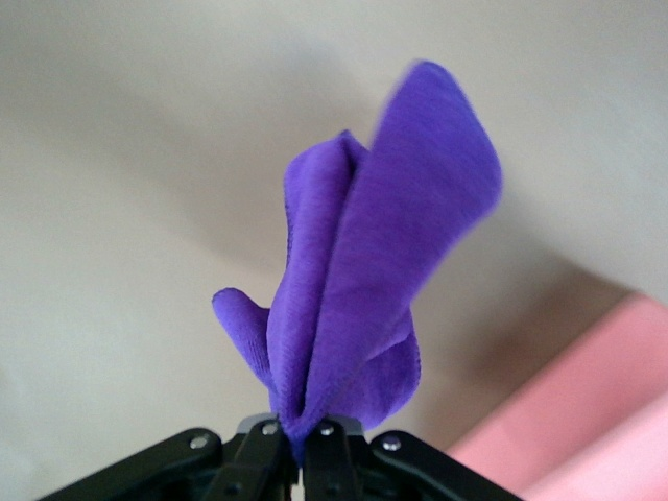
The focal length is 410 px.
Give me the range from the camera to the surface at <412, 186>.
about 14.1 cm
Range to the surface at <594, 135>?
about 28.4 cm
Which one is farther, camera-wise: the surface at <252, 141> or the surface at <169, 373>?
the surface at <169, 373>
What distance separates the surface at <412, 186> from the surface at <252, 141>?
about 20.8 cm
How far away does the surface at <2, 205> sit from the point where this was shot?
about 37.7 cm
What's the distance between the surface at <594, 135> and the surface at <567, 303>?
about 13.8 cm
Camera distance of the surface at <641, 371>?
about 28.2 cm
